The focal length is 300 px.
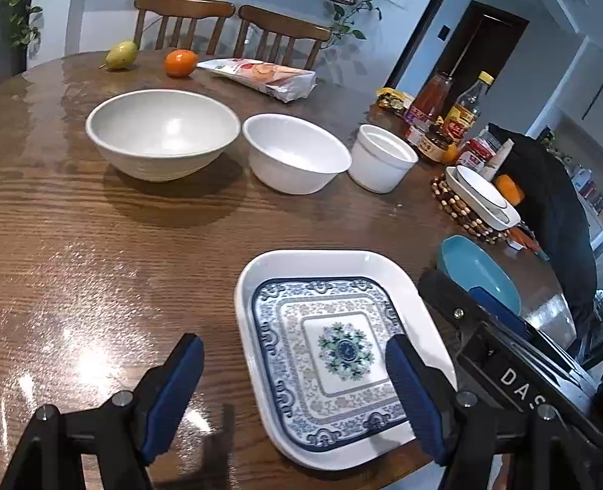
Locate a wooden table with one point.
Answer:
(31, 245)

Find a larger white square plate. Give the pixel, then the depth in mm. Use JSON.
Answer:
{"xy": [297, 262], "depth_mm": 212}

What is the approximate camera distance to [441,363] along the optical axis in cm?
18.9

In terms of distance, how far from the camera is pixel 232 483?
11.3 cm

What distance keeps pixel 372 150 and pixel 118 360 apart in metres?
0.32

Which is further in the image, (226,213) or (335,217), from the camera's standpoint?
(335,217)

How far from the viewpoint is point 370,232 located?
0.996 ft

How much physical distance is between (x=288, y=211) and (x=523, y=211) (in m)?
0.64

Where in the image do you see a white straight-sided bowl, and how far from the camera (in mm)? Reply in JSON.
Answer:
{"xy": [382, 156], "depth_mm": 319}

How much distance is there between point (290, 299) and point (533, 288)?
45.4cm

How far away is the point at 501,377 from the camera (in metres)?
0.08

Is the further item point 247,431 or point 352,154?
point 352,154

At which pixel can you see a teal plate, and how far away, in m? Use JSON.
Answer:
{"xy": [477, 270], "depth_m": 0.327}

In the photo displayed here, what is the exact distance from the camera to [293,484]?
0.12m

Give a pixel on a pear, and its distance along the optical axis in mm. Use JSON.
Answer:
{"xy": [121, 54], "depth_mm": 379}

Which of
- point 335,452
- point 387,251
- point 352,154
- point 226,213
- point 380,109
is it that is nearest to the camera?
point 335,452

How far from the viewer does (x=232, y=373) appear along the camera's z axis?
0.519 ft

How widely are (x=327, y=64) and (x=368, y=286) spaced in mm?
1545

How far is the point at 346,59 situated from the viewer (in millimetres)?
1389

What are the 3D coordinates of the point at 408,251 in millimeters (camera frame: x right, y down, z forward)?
(115, 6, 306)

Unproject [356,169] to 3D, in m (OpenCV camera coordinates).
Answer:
(0.067, -0.093, 0.352)

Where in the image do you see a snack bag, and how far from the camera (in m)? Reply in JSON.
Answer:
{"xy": [263, 78], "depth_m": 0.451}

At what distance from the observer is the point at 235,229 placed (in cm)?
23.8
